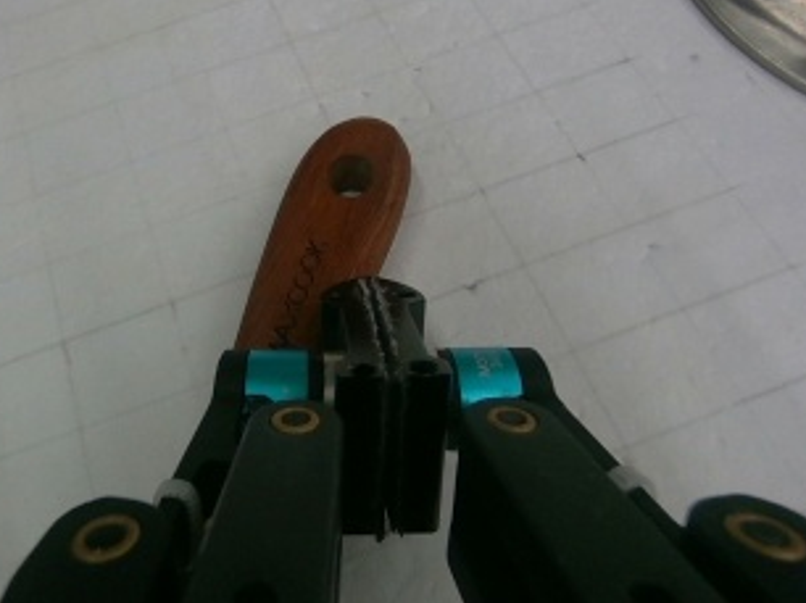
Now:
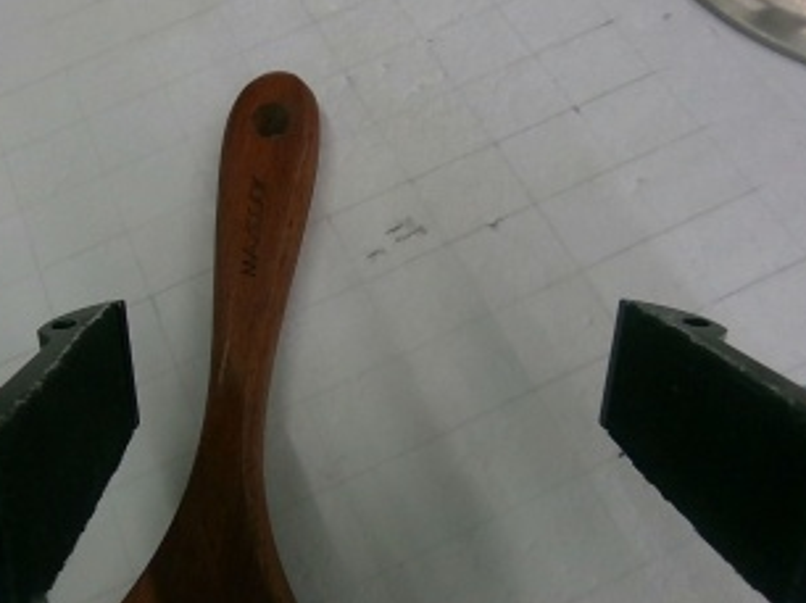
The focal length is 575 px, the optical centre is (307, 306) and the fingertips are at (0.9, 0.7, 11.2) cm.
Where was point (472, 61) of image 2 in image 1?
[464, 95]
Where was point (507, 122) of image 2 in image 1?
[498, 167]
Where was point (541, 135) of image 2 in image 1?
[537, 185]
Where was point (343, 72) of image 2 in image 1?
[316, 99]
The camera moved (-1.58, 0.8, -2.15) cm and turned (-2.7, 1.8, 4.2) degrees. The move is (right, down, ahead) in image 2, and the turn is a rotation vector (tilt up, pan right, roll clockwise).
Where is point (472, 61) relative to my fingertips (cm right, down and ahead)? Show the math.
Match in image 1: (464, 95)
Lens distortion: small
With the camera's turn undone = (464, 95) rotated by (2.7, -1.8, -4.2) degrees = (431, 55)
Disparity in x = 431 - 472 = -41 px
Pixels from centre = 431 - 307 = 124 px
Depth = (focal length · move right - pixels from centre · move ahead) / disparity = (575 · (-1.58) - 124 · (-2.15)) / (-41) = (-908.5 - (-266.6)) / (-41) = -641.9 / (-41) = 15.7 cm
Right of the camera = (x - centre x) · depth / focal length = (472 - 307) · 15.7 / 575 = 4.5 cm
Down from the camera = (y - centre y) · depth / focal length = (61 - 306) · 15.7 / 575 = -6.7 cm
Offset = (right, down, depth) - fingertips = (4.5, -6.7, 15.7) - (0.9, 0.7, 11.2) = (3.6, -7.4, 4.5) cm
Is that point where the fingertips would close? no
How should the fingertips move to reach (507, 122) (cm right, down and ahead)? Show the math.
Match in image 1: (498, 167)
Lens distortion: small
With the camera's turn undone = (498, 167) rotated by (2.7, -1.8, -4.2) degrees = (469, 126)
Disparity in x = 469 - 507 = -38 px
Pixels from centre = 469 - 307 = 162 px
Depth = (focal length · move right - pixels from centre · move ahead) / disparity = (575 · (-1.58) - 162 · (-2.15)) / (-38) = (-908.5 - (-348.3)) / (-38) = -560.2 / (-38) = 14.7 cm
Right of the camera = (x - centre x) · depth / focal length = (507 - 307) · 14.7 / 575 = 5.1 cm
Down from the camera = (y - centre y) · depth / focal length = (122 - 306) · 14.7 / 575 = -4.7 cm
Offset = (right, down, depth) - fingertips = (5.1, -4.7, 14.7) - (0.9, 0.7, 11.2) = (4.2, -5.4, 3.5) cm
Is that point where the fingertips would close? no
